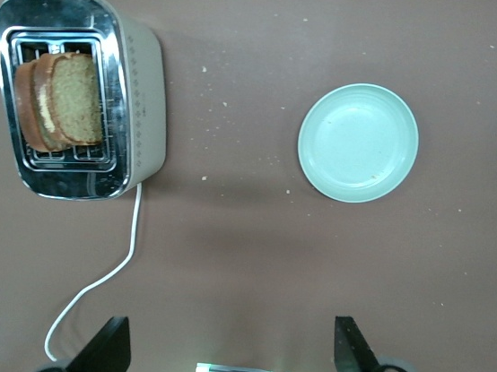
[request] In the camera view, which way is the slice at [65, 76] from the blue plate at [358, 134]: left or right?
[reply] Left
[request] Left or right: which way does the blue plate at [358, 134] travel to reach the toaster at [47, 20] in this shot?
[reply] Left
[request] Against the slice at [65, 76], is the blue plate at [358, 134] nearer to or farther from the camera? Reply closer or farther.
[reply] Farther
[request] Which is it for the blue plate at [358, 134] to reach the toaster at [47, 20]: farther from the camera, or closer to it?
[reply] Closer
